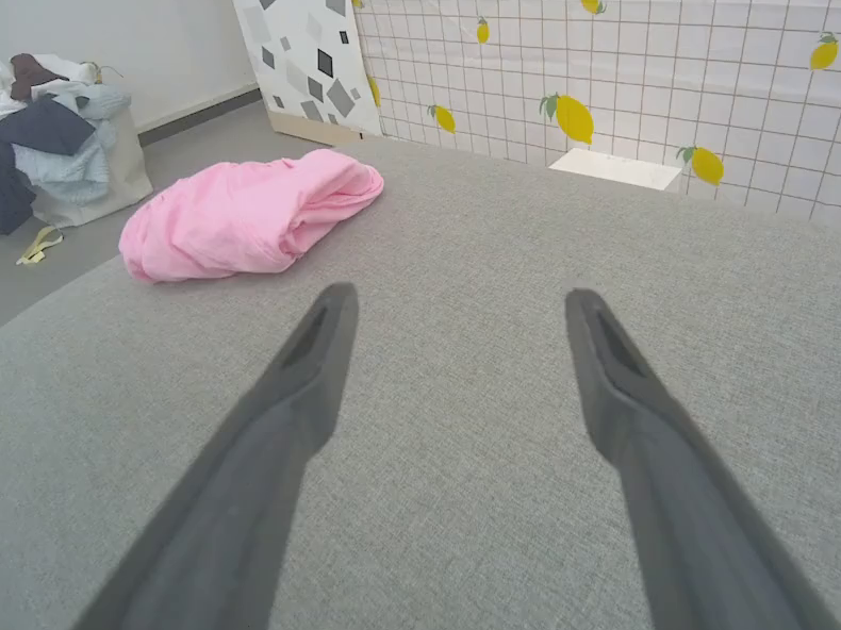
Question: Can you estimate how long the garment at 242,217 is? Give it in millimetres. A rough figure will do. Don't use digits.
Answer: Two hundred five millimetres

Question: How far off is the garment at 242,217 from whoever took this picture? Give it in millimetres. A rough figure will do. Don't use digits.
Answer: Three hundred eighty-four millimetres

